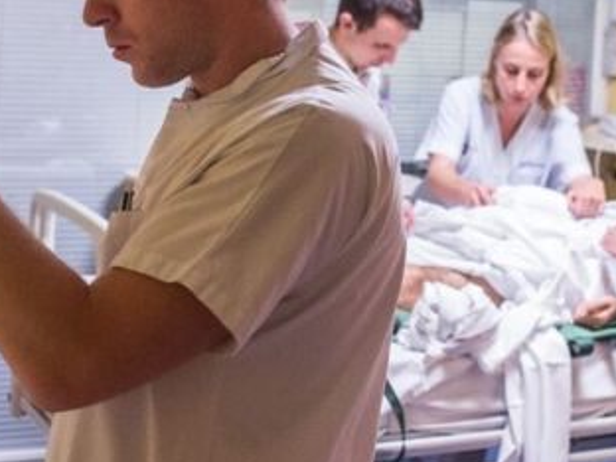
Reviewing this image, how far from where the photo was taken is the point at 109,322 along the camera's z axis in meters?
1.18

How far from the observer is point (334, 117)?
4.18ft

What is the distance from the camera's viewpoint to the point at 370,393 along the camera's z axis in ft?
4.57

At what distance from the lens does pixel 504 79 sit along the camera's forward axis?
3.76m

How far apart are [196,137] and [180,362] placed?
226 millimetres

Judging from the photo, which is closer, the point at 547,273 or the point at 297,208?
the point at 297,208

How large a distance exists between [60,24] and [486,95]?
3.81 feet

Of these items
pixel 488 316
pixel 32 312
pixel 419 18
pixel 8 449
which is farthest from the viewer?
pixel 8 449

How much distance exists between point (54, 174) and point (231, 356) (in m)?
2.91

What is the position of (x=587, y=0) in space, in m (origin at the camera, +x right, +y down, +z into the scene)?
(0.89, -0.73, 4.72)

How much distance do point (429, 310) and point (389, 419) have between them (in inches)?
9.2

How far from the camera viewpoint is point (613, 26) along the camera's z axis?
15.4ft

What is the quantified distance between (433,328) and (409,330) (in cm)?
7

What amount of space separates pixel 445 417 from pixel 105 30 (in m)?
1.75

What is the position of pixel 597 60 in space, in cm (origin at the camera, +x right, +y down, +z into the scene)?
(92, -54, 472)

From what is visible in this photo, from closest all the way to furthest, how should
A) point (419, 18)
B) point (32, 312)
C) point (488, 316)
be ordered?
point (32, 312) → point (488, 316) → point (419, 18)

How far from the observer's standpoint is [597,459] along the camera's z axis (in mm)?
3018

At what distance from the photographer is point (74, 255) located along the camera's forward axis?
13.6ft

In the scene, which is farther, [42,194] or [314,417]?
[42,194]

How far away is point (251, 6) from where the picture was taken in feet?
4.44

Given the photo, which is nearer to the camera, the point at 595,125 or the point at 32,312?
the point at 32,312

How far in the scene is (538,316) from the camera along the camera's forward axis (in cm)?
299

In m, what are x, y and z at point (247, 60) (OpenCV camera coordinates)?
(-0.06, -0.16, 1.37)
